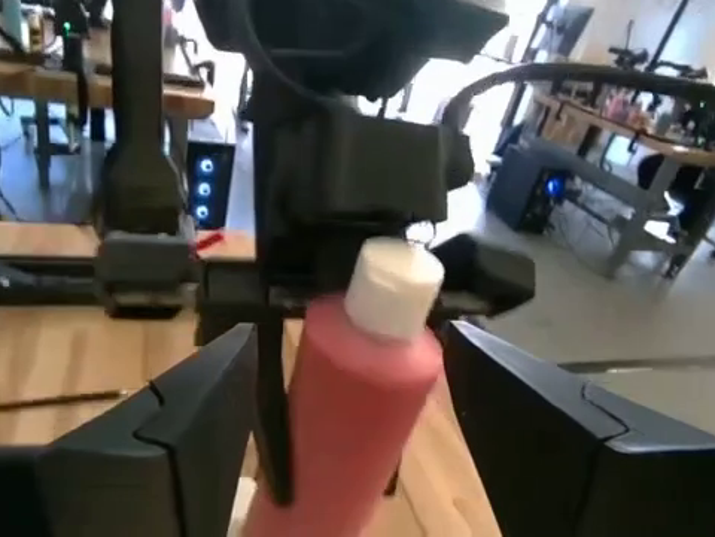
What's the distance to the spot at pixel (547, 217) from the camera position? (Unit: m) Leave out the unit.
3.51
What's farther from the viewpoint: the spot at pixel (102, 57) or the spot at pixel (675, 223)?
spot at pixel (675, 223)
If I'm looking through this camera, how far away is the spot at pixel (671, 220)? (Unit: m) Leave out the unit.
3.30
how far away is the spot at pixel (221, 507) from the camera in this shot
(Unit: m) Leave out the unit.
0.08
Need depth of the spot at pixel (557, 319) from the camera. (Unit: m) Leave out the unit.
2.55
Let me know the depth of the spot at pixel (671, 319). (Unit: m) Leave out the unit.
2.84
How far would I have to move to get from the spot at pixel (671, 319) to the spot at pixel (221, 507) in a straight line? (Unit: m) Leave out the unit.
3.29
